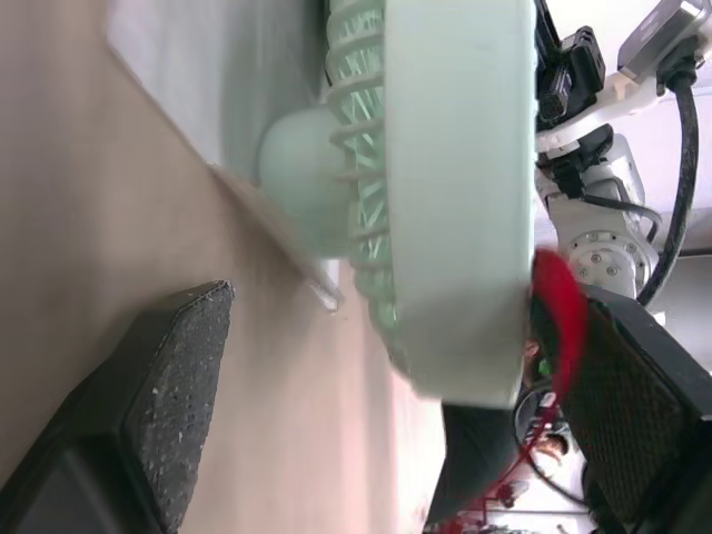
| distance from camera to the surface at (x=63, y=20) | 7.3 centimeters |
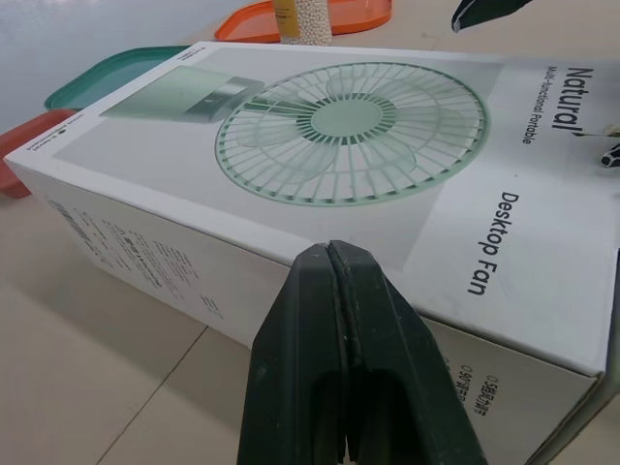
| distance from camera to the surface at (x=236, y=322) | 17.5 centimeters |
